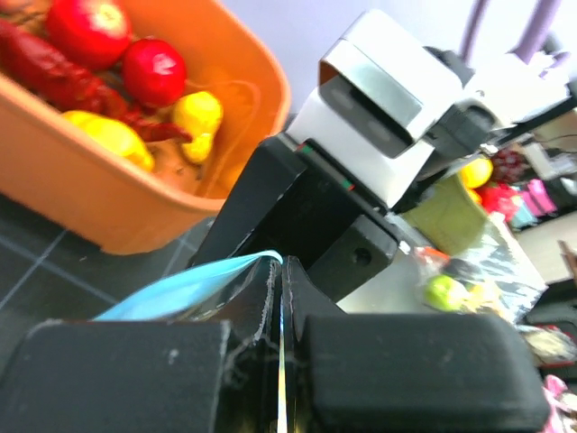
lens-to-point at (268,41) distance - 0.640 metres
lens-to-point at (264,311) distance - 0.088 metres
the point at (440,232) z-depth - 0.845 metres
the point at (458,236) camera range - 0.827 metres
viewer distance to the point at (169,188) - 0.251 metres
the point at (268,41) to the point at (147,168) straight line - 0.411 metres
